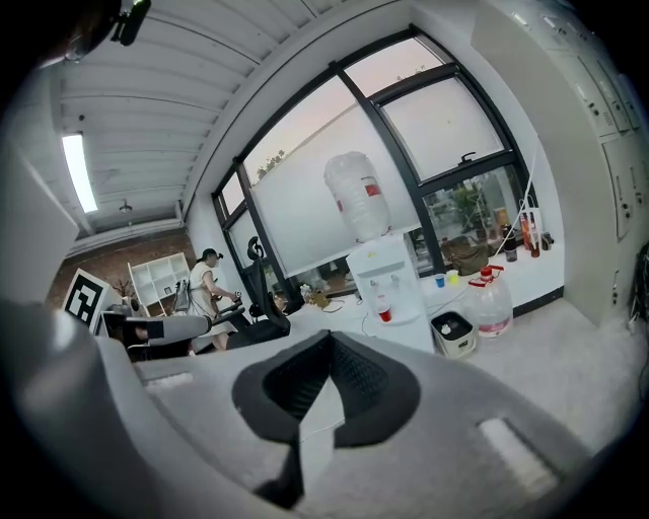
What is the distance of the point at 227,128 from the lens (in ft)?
4.319

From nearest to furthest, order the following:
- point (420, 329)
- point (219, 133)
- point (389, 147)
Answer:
point (420, 329)
point (389, 147)
point (219, 133)

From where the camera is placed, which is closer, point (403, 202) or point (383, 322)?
point (383, 322)

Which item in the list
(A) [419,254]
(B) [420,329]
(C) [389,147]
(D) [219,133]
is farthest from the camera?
(D) [219,133]

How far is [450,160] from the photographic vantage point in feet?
2.818

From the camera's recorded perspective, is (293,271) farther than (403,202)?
Yes

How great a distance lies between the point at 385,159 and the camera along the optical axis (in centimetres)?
109.5

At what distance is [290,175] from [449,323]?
1952 mm

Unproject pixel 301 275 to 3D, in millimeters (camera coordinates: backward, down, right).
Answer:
(-1923, 236, -332)

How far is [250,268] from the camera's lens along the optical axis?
224.0cm

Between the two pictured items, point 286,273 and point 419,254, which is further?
point 286,273

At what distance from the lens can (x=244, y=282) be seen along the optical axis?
2424 millimetres

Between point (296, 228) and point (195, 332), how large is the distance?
1.603 m

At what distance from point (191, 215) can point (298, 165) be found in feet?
8.564

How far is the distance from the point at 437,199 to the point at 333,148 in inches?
39.95

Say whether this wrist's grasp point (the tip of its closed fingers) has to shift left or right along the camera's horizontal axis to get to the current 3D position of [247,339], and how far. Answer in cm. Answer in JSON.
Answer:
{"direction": "left", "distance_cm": 60.9}

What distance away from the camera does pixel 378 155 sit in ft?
3.641

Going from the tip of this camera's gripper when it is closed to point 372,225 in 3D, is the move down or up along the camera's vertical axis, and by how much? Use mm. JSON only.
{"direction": "up", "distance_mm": 204}

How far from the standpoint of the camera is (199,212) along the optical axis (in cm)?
217.7

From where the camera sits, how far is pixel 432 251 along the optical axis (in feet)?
3.425

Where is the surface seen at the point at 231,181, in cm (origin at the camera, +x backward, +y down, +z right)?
(-210.3, -120.9, -155.3)

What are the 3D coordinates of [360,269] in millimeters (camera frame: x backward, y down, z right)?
(-766, 63, 165)

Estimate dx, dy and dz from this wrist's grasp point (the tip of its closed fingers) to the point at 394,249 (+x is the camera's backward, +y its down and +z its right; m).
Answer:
(-0.555, -0.084, 0.310)

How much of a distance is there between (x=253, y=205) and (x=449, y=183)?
2.124 metres

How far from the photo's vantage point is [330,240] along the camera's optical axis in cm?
154.1

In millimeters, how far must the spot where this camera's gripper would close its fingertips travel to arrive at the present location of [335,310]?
1288

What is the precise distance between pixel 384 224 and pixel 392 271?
0.236 meters
